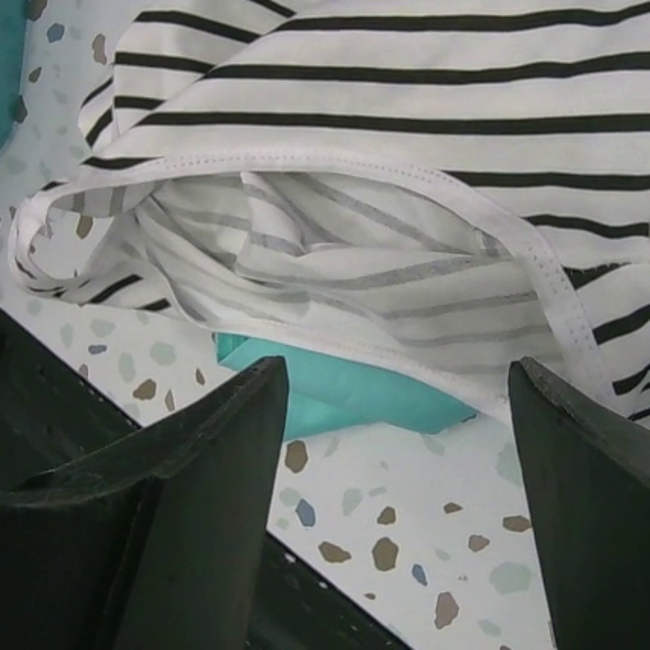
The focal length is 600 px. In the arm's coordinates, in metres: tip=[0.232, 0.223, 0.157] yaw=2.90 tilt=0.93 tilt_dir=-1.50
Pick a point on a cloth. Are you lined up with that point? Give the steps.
Cloth: at (444, 157)
Spot straight below the gripper: (474, 342)
Error right in the picture ≈ -0.009 m
Error up in the picture ≈ 0.067 m
Picture right, in the arm's axes = (cos(yaw), sin(yaw)) = (cos(2.90), sin(2.90)) = (-0.971, 0.239)
Picture up, in the arm's axes = (-sin(yaw), cos(yaw)) = (-0.239, -0.971)
Move = error right × picture right + error up × picture up = -0.009 × (-0.971, 0.239) + 0.067 × (-0.239, -0.971) = (-0.007, -0.067) m
Target = tip + move = (0.232, 0.223) + (-0.007, -0.067) = (0.225, 0.156) m
Distance to move = √((-0.007)² + (-0.067)²) = 0.067 m
Lined up (within 0.02 m)? 0.067 ≥ 0.02, so no
